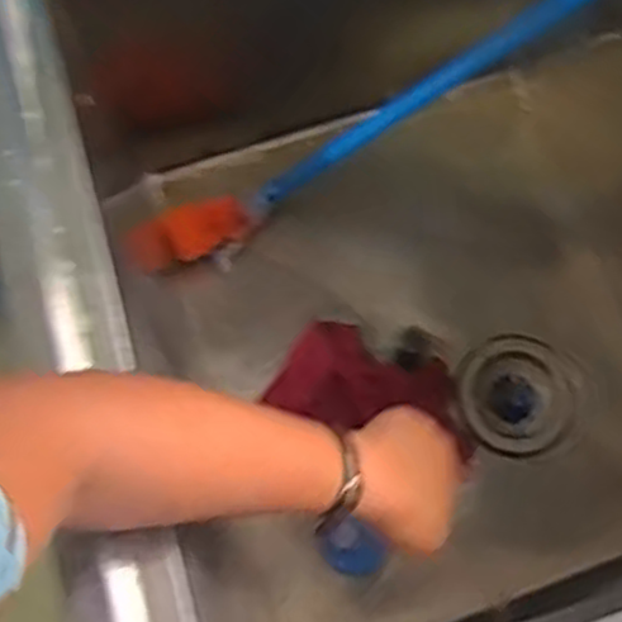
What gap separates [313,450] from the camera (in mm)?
500

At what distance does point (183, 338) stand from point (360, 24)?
1.181ft

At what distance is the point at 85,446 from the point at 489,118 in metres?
0.671

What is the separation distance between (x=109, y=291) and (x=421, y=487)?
0.735 ft

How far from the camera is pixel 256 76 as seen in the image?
2.896 feet

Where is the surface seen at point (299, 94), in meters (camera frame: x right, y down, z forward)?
(-0.012, -0.230, 0.913)

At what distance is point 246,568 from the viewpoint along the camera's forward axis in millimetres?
813

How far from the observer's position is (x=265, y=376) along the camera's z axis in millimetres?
899

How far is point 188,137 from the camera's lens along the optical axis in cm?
91.9

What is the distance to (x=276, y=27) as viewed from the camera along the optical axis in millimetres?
841

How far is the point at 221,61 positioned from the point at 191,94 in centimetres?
4.8

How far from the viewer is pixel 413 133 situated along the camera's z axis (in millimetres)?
941

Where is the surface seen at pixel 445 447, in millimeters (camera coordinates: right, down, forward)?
(93, 92, 611)

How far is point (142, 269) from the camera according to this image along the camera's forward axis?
0.867 metres

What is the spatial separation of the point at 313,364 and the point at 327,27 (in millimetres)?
333

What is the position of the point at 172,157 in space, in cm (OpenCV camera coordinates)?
(-14.5, -16.4, 93.1)

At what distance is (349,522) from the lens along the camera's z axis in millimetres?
803
